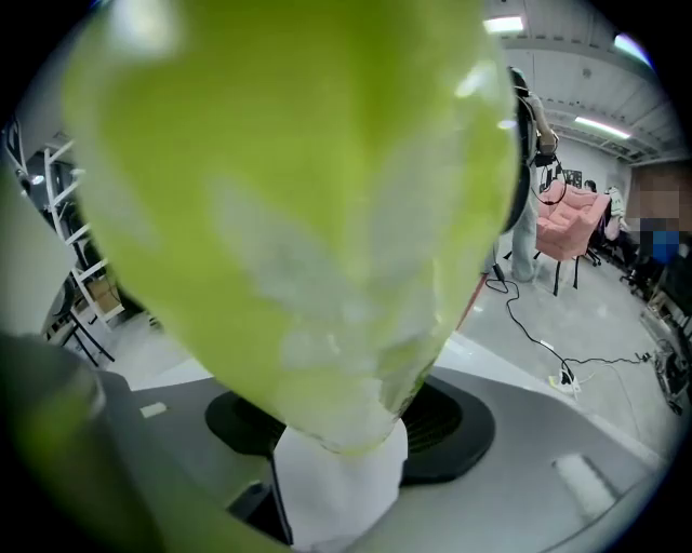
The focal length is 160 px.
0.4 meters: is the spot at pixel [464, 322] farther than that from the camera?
Yes
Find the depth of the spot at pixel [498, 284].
About 0.895 meters
